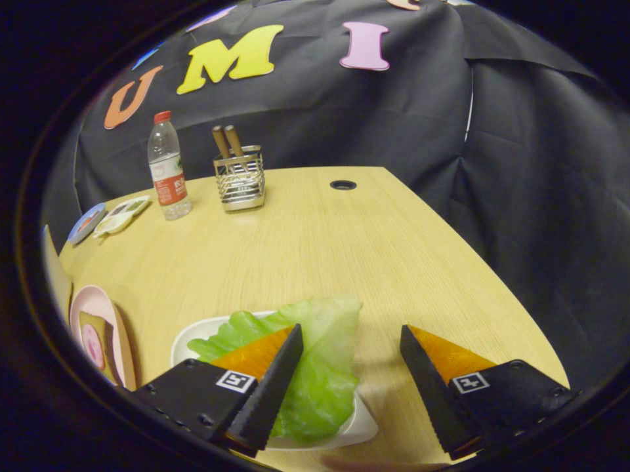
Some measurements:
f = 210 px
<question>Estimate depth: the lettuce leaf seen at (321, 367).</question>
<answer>About 4.9 inches.</answer>
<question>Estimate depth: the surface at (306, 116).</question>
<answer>About 22.7 inches.</answer>
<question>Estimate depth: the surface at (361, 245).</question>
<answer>About 10.4 inches.</answer>
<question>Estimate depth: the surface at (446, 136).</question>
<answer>About 22.9 inches.</answer>
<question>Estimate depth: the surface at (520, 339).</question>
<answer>About 4.2 inches.</answer>
